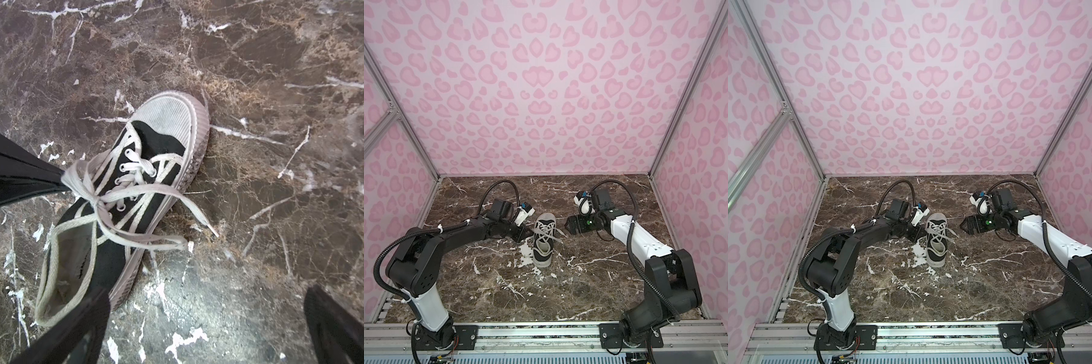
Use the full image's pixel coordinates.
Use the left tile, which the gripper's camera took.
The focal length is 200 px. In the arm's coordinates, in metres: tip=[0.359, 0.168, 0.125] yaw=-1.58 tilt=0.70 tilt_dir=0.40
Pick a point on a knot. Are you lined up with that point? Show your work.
Knot: pixel (96, 199)
Spot straight below the gripper: (241, 256)
Error right in the picture: about -0.119 m
Error up in the picture: about 0.052 m
Picture right, in the arm's axes = (cos(yaw), sin(yaw)) = (cos(-1.58), sin(-1.58)) = (-0.009, -1.000)
Picture up, in the arm's axes = (-sin(yaw), cos(yaw)) = (1.000, -0.009)
Move = error right * picture right + error up * picture up = -0.119 * (-0.009, -1.000) + 0.052 * (1.000, -0.009) = (0.053, 0.119) m
New position = tip + move = (0.359, 0.168) + (0.053, 0.119) = (0.412, 0.287) m
Distance to move = sqrt(0.053^2 + 0.119^2) = 0.130 m
Lined up (within 0.02 m)? 0.130 >= 0.02, so no
